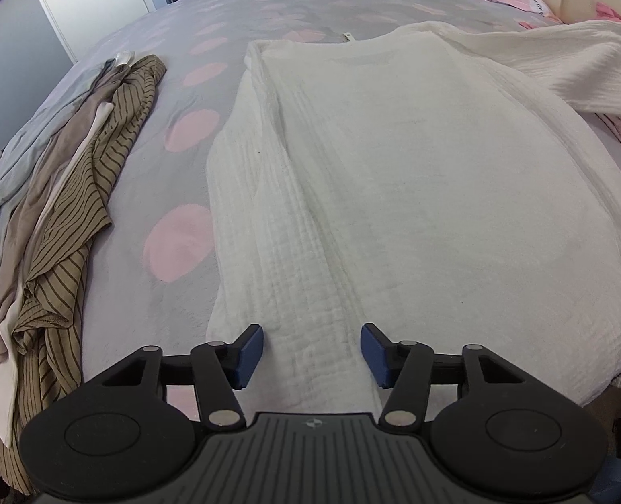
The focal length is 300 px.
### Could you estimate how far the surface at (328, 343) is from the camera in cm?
16

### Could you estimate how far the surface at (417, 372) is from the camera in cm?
8

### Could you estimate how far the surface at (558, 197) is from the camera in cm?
20

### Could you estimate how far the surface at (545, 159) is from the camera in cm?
23

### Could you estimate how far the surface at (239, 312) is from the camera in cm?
18

